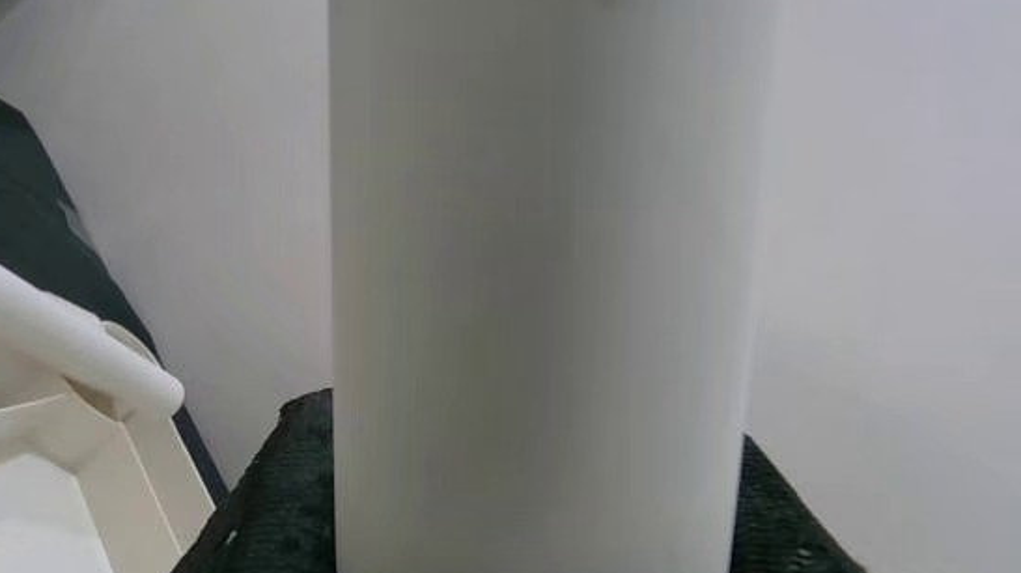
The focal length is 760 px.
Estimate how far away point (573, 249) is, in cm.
5.3
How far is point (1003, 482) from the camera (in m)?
0.404
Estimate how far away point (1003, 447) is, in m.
0.408
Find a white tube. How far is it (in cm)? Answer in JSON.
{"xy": [549, 66], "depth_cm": 5.3}
